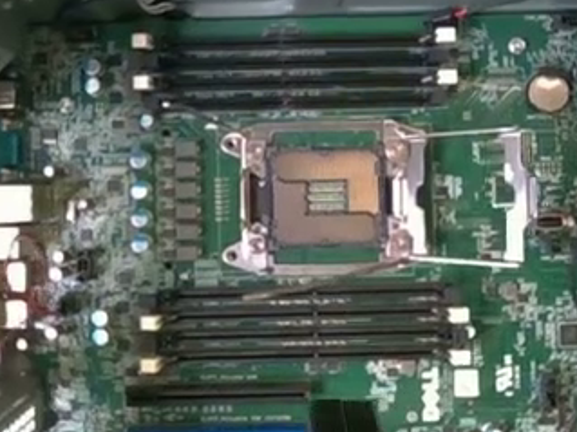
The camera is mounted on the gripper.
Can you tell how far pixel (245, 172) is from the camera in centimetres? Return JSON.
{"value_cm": 35.4}
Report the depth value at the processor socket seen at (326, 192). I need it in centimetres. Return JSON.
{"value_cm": 35.7}
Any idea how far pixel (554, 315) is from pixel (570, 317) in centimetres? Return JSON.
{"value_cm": 0.8}
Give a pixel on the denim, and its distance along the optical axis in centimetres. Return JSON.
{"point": null, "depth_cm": null}
